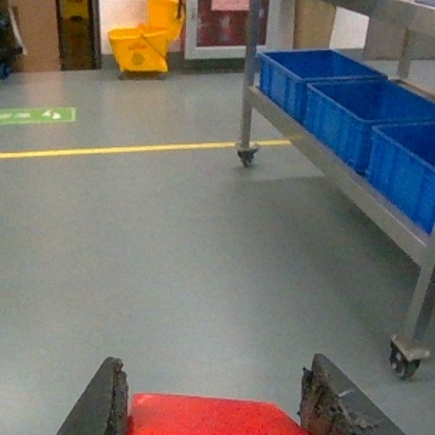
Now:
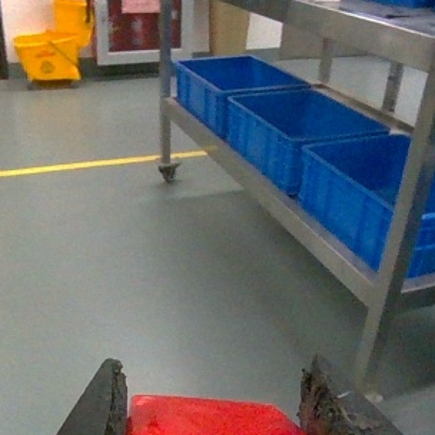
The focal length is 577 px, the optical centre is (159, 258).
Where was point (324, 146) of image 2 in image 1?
[392, 127]
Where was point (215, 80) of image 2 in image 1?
[296, 69]
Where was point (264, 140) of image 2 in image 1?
[338, 123]
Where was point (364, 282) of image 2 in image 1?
[419, 245]
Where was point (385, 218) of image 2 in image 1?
out of view
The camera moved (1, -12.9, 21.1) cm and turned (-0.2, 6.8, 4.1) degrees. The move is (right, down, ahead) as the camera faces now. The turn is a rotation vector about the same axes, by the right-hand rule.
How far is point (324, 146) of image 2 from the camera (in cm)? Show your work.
Match in image 1: (392, 127)
Lens distortion: small
Corrected for the turn = (392, 127) rotated by (0.2, -6.8, -4.1) degrees = (306, 117)
Parallax in y = 117 − 146 = -29 px
Pixels from centre = 117 − 258 = -141 px
Depth = (focal length × move down − pixels from centre × move ahead) ÷ parallax = (577 × (-12.9) − (-141) × 21.1) ÷ (-29) = (-7443.3 − (-2975.1)) ÷ (-29) = -4468.2 ÷ (-29) = 154.1 cm
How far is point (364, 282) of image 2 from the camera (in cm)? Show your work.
Match in image 1: (419, 245)
Lens distortion: small
Corrected for the turn = (419, 245) rotated by (0.2, -6.8, -4.1) degrees = (339, 228)
Parallax in y = 228 − 282 = -54 px
Pixels from centre = 228 − 258 = -30 px
Depth = (focal length × move down − pixels from centre × move ahead) ÷ parallax = (577 × (-12.9) − (-30) × 21.1) ÷ (-54) = (-7443.3 − (-633)) ÷ (-54) = -6810.3 ÷ (-54) = 126.1 cm
